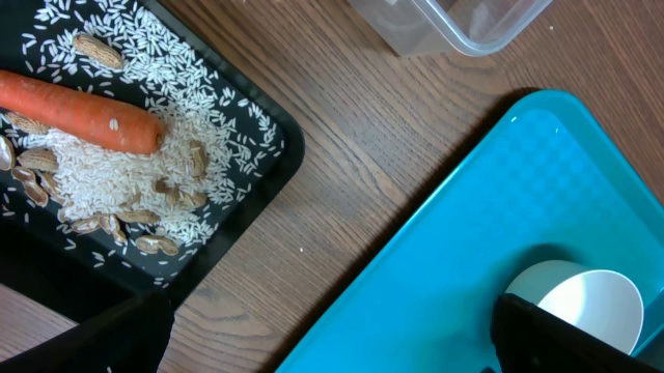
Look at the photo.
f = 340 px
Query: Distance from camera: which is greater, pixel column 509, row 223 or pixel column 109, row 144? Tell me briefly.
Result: Probably pixel column 509, row 223.
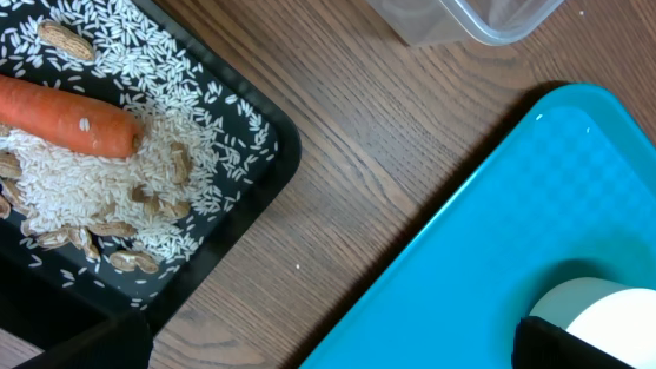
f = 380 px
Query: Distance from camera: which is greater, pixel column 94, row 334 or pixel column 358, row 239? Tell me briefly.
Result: Probably pixel column 358, row 239.
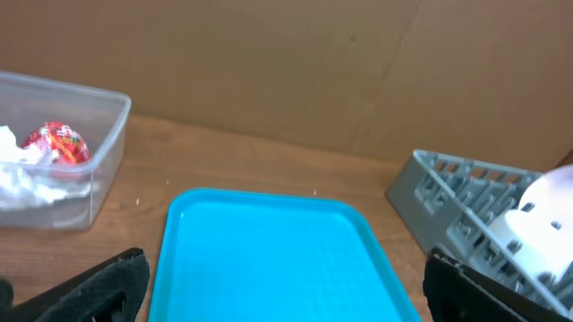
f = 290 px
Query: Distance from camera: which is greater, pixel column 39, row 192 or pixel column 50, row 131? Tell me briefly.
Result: Probably pixel column 50, row 131.
